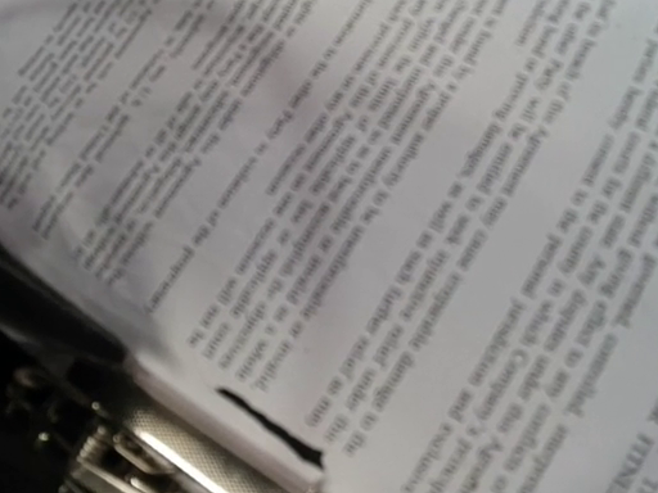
1. Give me the depth of pixel (x=75, y=342). Report lengths in cm.
Seen from the camera, pixel (x=75, y=342) lies at a depth of 12.5 centimetres.
2. what's the real distance pixel (x=18, y=466) to pixel (x=12, y=285)
Report lengths in cm.
Between pixel (x=18, y=466) and pixel (x=12, y=285), the distance is 3.9 centimetres.
3. What's the range from the camera to pixel (x=18, y=466) in cm?
The range from the camera to pixel (x=18, y=466) is 12.3 centimetres.
4. what is distance between pixel (x=67, y=334) and pixel (x=8, y=412)
Report lengths in cm.
The distance from pixel (x=67, y=334) to pixel (x=8, y=412) is 2.3 centimetres.
5. How far does pixel (x=67, y=334) lie from the point of view of this shot in cm?
The distance from the camera to pixel (x=67, y=334) comes out to 12.4 centimetres.
6. What's the camera's distance to pixel (x=12, y=285) in cm?
Relative to the camera, pixel (x=12, y=285) sits at a depth of 11.4 centimetres.
